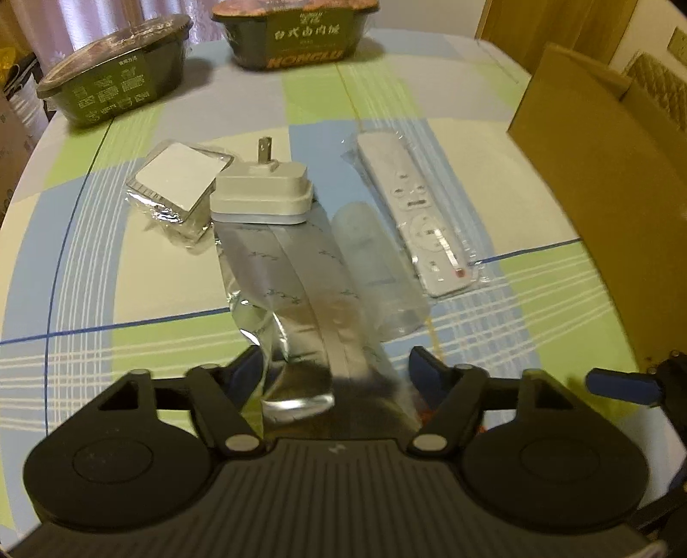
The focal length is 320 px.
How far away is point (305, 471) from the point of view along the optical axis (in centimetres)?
5.3

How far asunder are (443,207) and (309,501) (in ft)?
0.791

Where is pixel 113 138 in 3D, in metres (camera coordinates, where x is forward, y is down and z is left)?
(0.269, -0.153, 0.252)

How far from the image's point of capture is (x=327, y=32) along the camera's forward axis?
29.8 centimetres

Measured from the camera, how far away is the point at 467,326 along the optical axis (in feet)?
0.669

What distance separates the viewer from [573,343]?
20.2cm

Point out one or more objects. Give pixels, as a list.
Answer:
- crinkled silver foil pouch [296, 283]

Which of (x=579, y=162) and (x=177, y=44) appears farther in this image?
(x=177, y=44)

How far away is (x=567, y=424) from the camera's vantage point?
0.185ft

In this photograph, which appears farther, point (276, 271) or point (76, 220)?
point (76, 220)

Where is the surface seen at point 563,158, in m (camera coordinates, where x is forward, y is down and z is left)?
(0.239, -0.113, -0.217)

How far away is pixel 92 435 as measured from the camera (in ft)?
0.162

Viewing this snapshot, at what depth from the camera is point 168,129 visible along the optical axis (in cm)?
27.5

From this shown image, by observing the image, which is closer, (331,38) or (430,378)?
(430,378)

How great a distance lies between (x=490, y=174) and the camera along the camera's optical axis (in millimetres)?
273

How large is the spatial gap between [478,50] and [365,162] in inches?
17.21

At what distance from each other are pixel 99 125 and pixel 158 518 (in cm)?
42.6

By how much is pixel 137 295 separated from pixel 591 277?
14.99 inches
